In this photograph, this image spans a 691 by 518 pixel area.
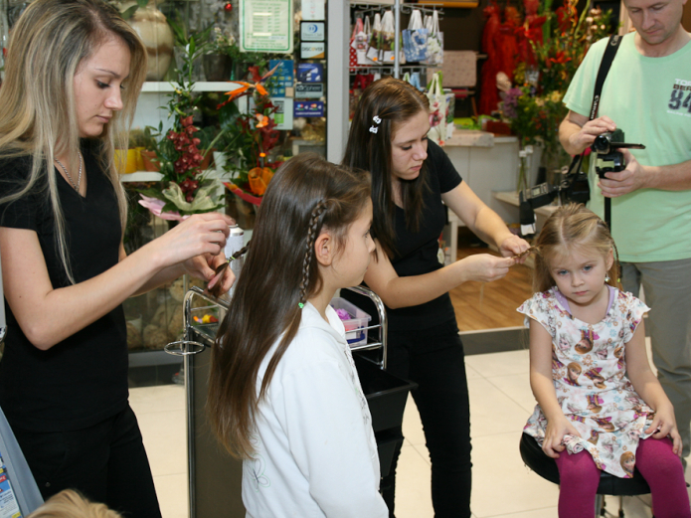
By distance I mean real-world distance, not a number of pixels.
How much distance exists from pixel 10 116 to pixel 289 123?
235cm

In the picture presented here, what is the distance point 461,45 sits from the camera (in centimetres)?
766

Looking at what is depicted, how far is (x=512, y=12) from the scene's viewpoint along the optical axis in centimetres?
690

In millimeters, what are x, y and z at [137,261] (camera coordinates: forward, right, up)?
(1240, -385, -6)

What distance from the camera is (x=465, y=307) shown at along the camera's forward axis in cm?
488

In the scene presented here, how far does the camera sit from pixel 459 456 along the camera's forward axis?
1.97 m

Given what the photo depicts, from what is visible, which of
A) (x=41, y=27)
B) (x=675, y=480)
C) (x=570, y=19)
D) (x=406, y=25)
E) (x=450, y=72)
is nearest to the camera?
(x=41, y=27)

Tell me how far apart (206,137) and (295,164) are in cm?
230

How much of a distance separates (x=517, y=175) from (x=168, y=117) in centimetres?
404

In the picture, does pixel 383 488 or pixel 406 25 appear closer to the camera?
pixel 383 488

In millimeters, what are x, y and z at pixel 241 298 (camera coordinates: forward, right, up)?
(1307, -204, -78)

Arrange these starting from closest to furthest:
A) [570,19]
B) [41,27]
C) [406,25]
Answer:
1. [41,27]
2. [406,25]
3. [570,19]

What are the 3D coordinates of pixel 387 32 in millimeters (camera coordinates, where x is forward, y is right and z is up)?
(3983, 249, 1352)

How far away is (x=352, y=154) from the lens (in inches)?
75.6

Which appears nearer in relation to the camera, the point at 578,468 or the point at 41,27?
the point at 41,27

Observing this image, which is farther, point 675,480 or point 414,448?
point 414,448

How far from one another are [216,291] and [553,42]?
534cm

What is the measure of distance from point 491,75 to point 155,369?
16.7 ft

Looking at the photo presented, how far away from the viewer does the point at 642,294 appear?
4265mm

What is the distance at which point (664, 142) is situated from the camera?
2.31 metres

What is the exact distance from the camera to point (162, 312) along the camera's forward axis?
12.2 feet

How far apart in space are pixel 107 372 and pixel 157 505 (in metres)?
0.40

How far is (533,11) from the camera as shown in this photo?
6488mm
